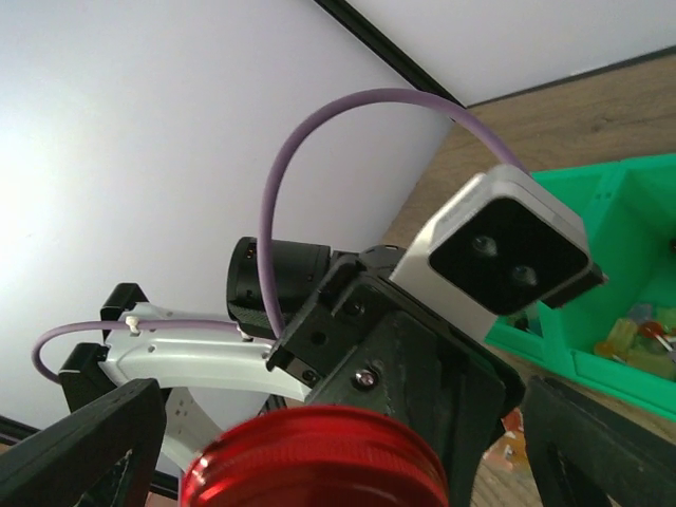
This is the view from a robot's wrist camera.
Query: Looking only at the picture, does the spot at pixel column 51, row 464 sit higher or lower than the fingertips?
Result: lower
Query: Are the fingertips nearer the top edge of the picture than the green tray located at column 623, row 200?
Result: no
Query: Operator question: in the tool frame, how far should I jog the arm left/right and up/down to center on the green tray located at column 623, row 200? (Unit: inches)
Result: 9.0 inches to the right; 1.2 inches down
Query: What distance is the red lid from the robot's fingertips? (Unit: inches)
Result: approximately 0.8 inches
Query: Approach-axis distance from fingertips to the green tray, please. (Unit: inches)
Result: approximately 9.8 inches
